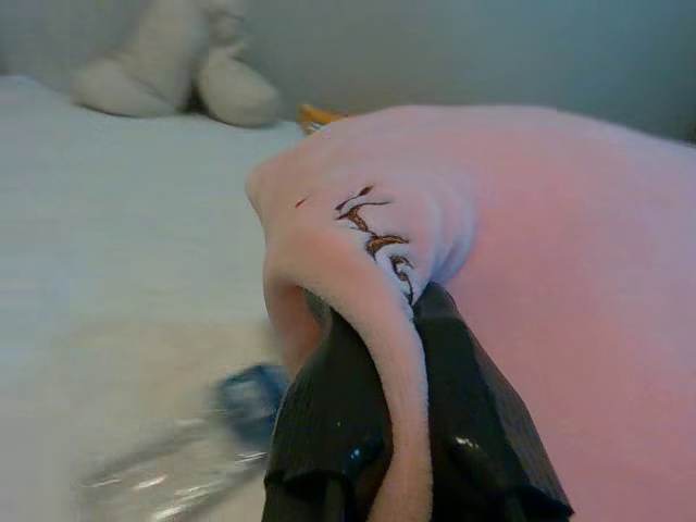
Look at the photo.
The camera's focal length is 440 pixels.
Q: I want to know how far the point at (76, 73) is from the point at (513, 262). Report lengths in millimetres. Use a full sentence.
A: The Euclidean distance from the point at (76, 73) to the point at (513, 262) measures 1184 millimeters.
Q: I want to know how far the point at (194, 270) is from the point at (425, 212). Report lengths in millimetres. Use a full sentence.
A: The Euclidean distance from the point at (194, 270) to the point at (425, 212) measures 464 millimeters.
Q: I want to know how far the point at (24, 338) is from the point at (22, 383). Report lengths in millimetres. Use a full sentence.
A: The Euclidean distance from the point at (24, 338) to the point at (22, 383) measures 57 millimeters.
